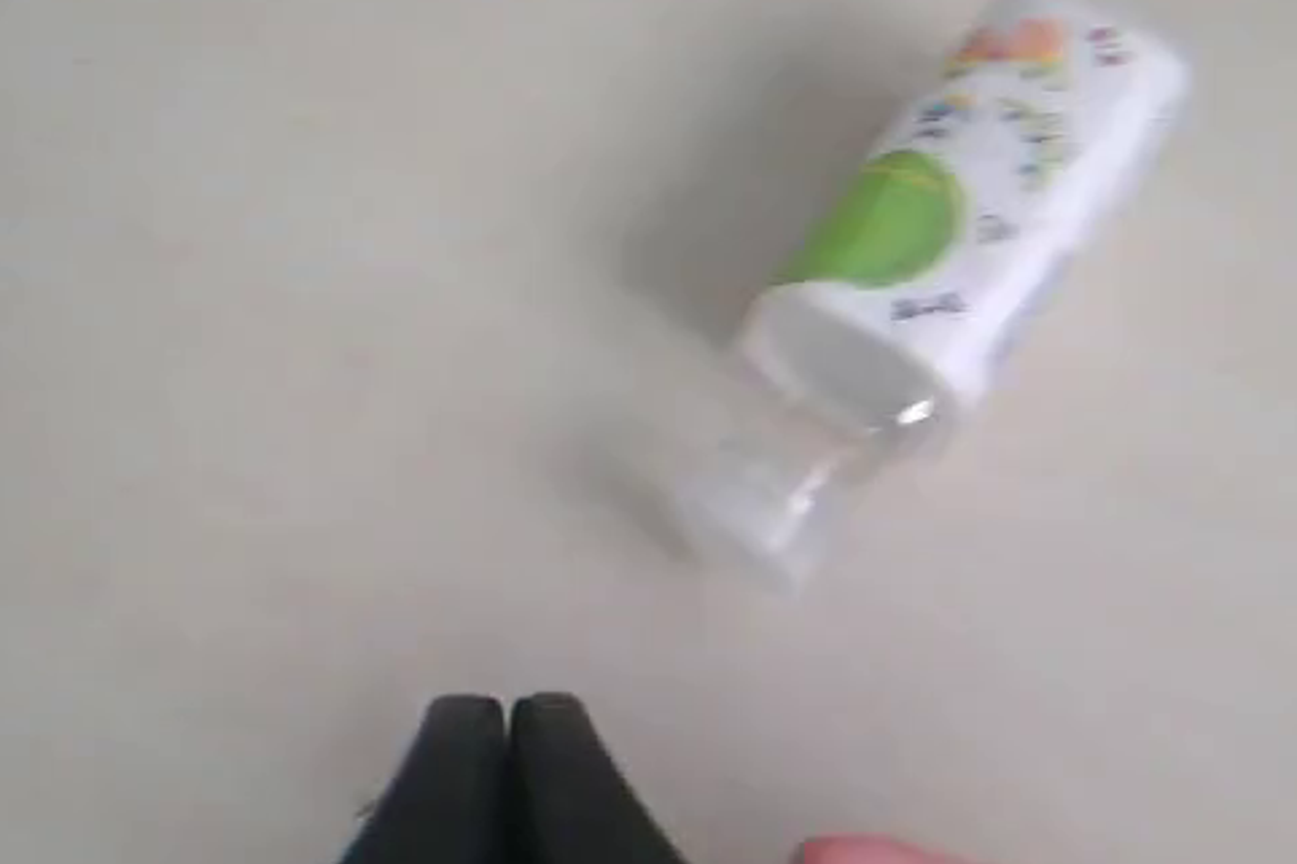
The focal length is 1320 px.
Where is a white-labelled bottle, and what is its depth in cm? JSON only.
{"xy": [875, 343], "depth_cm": 32.8}
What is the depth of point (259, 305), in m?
0.427
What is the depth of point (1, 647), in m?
0.393
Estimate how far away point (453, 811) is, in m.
0.094
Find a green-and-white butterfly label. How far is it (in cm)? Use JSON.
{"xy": [996, 173], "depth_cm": 34.0}
